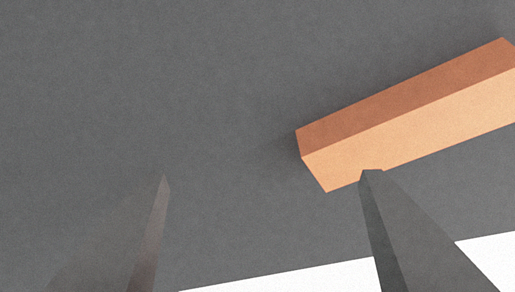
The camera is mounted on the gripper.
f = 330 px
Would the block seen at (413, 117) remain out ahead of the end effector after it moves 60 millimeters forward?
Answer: no
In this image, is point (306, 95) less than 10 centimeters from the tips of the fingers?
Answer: yes
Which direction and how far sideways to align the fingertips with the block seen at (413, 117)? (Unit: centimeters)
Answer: right: 6.6 centimeters
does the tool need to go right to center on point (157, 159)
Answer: no
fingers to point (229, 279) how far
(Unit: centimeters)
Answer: 20.8 centimeters
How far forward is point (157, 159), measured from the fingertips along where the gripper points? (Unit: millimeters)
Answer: 47 millimeters
